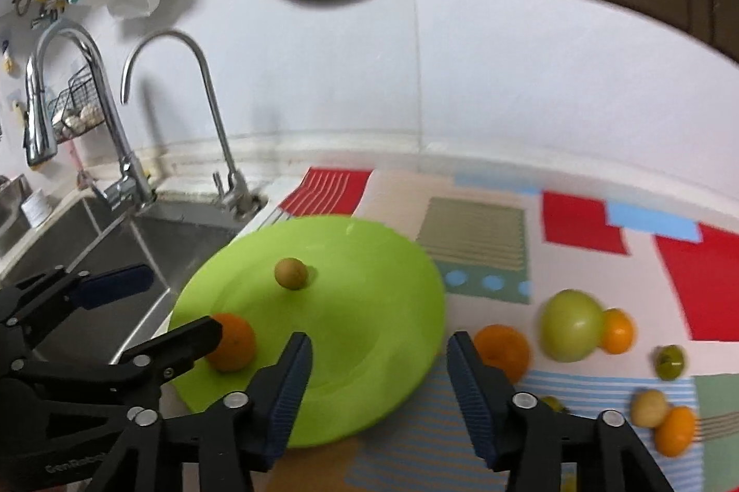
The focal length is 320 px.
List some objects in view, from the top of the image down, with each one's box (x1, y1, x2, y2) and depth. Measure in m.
- chrome faucet: [120, 29, 257, 215]; 0.384 m
- green plate: [170, 216, 445, 447]; 0.241 m
- small brown longan: [274, 258, 308, 290]; 0.255 m
- green round fruit: [540, 289, 605, 362]; 0.171 m
- orange fruit: [600, 308, 635, 354]; 0.177 m
- orange fruit: [206, 313, 256, 372]; 0.189 m
- orange fruit: [473, 324, 530, 384]; 0.172 m

